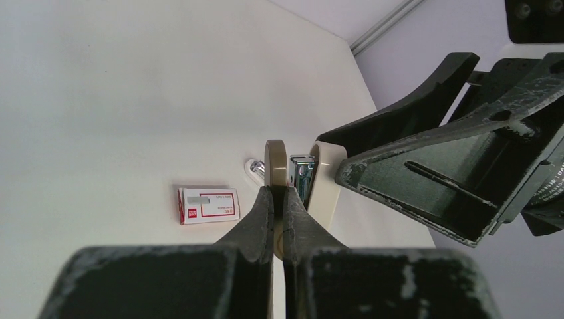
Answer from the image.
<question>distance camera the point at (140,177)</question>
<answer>Around 0.298 m.</answer>
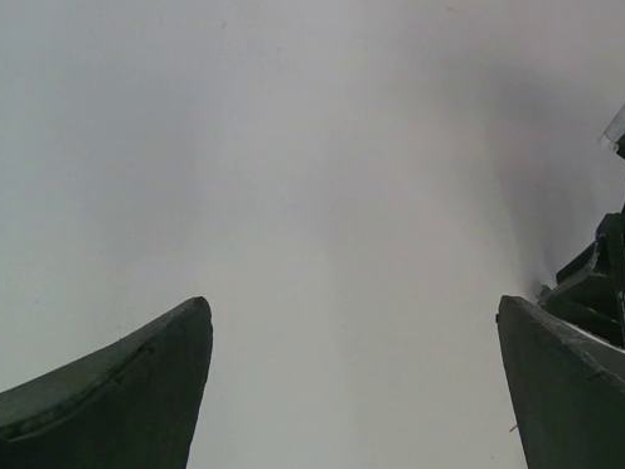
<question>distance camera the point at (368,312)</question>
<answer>Around 0.393 m.</answer>
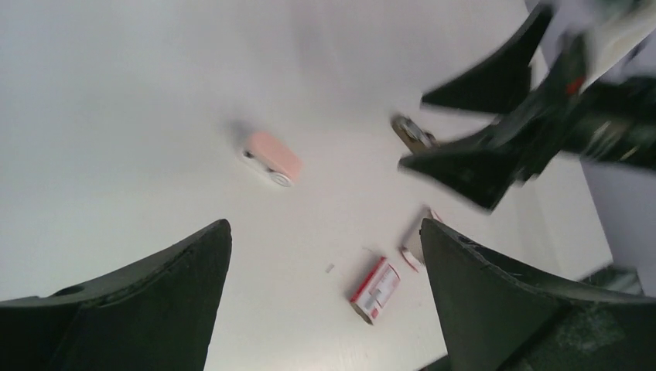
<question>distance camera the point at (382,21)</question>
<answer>Around 0.487 m.</answer>
